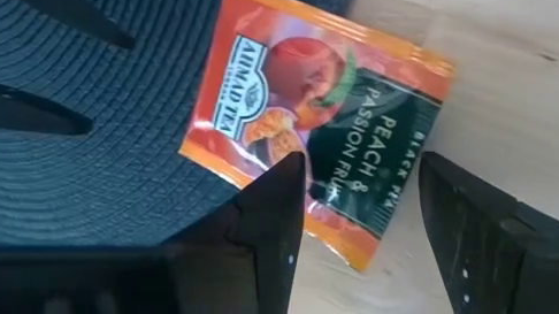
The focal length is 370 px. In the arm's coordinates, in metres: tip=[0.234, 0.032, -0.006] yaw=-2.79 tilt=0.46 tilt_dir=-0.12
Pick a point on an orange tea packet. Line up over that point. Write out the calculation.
Orange tea packet: at (324, 89)
Going straight down, the gripper lands at: (369, 170)
Gap right in the image ≈ -0.010 m
Gap up in the image ≈ 0.024 m
Image right, in the arm's axes = (cos(yaw), sin(yaw)) = (cos(-2.79), sin(-2.79)) = (-0.939, -0.344)
Image up, in the arm's axes = (-sin(yaw), cos(yaw)) = (0.344, -0.939)
Move = gap right × image right + gap up × image up = -0.010 × (-0.939, -0.344) + 0.024 × (0.344, -0.939) = (0.018, -0.019) m
Target = tip + move = (0.234, 0.032) + (0.018, -0.019) = (0.252, 0.013) m
Length of the move = √(0.018² + (-0.019)²) = 0.026 m
Lined up before moving (within 0.02 m)? 0.026 ≥ 0.02, so no
